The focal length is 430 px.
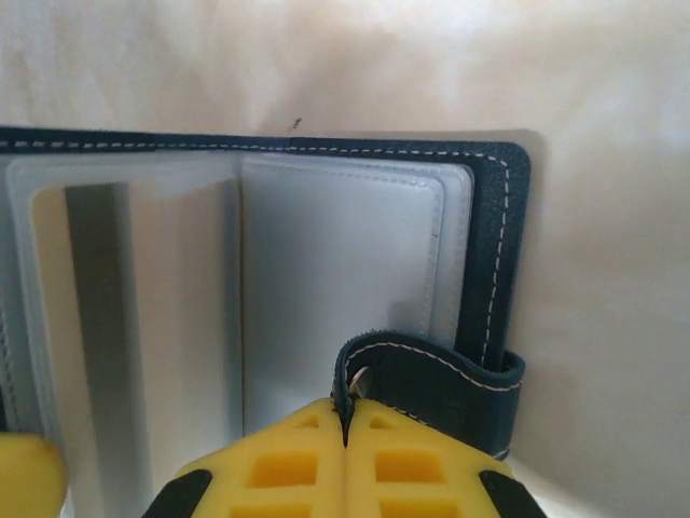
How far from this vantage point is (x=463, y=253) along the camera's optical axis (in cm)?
8.9

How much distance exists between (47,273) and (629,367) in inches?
4.13

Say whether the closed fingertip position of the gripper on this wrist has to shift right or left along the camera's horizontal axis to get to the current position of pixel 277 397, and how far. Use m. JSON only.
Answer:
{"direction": "left", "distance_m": 0.021}

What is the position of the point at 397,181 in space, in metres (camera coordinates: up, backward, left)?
(0.018, -0.093, -0.011)

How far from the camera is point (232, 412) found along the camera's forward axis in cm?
13.3

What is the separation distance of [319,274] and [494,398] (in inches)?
1.99

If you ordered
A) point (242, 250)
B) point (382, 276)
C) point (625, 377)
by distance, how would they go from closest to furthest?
point (625, 377)
point (382, 276)
point (242, 250)

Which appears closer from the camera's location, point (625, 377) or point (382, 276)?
point (625, 377)

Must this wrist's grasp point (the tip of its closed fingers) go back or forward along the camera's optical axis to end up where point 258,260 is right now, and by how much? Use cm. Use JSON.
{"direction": "forward", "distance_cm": 2.8}

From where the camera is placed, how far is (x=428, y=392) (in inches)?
3.66

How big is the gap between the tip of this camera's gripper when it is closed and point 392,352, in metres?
0.019

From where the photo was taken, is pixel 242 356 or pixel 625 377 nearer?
pixel 625 377

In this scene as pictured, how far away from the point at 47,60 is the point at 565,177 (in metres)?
0.196

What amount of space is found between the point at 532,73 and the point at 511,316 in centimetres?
4.7

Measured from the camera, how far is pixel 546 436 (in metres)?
0.089

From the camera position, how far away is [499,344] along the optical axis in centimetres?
8.8

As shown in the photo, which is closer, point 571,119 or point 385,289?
point 571,119

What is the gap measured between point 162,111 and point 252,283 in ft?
0.213

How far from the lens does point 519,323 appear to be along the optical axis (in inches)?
3.44

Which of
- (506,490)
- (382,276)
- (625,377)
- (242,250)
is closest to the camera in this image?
(506,490)

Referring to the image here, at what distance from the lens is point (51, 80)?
17.0 cm

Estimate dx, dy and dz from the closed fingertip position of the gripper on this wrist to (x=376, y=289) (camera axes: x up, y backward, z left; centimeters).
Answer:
(2.9, -0.8, -0.7)

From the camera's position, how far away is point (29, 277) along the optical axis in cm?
6.9

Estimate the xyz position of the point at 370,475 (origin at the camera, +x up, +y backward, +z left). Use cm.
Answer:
(-3.1, -6.3, -0.4)

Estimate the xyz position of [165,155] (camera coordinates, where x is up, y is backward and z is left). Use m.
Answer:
(0.025, -0.097, 0.041)

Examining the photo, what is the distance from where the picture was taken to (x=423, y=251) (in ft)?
0.305

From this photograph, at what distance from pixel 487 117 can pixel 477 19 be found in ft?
0.061
